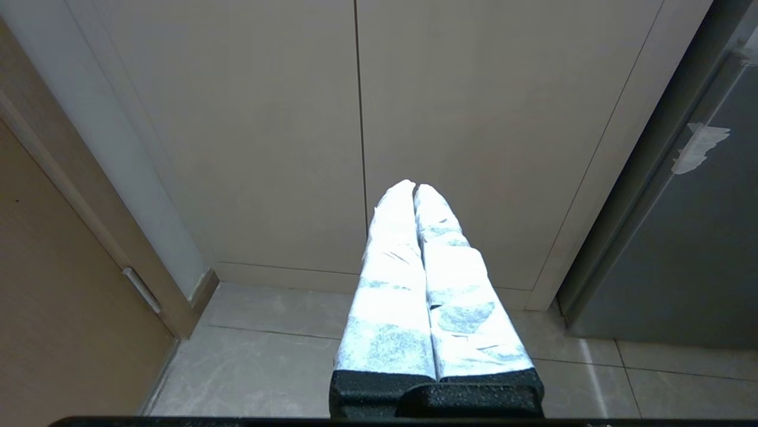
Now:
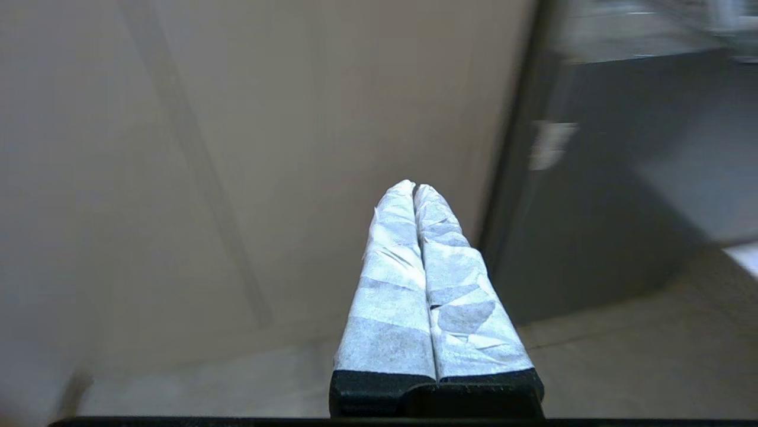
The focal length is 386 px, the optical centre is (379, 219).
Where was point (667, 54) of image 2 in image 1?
out of view
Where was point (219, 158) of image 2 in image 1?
[374, 109]
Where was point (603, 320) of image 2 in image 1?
[710, 363]
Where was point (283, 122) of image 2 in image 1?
[435, 86]
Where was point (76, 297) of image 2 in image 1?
[231, 206]
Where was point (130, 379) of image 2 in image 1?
[247, 290]
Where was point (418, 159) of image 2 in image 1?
[548, 143]
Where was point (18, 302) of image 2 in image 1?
[193, 200]
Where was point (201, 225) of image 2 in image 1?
[341, 166]
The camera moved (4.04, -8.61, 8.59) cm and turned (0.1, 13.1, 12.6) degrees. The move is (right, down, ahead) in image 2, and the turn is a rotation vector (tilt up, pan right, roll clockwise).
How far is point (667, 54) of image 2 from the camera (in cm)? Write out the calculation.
Same point in image 1: out of view, so can't triangulate
Estimated depth ≈ 57.3 cm
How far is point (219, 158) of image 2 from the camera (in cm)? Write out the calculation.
Same point in image 1: (374, 109)
Lens distortion: small
Without the rotation = (374, 109) rotated by (-0.1, -13.1, -12.6) degrees = (259, 119)
Disparity in x = 259 − 219 = 40 px
Pixels from centre = 259 − 379 = -120 px
Depth = (focal length × move right − pixels from centre × move ahead) ÷ disparity = (386 × 4.04 − (-120) × 8.59) ÷ 40 = (1559.44 − (-1030.8)) ÷ 40 = 2590.24 ÷ 40 = 64.8 cm
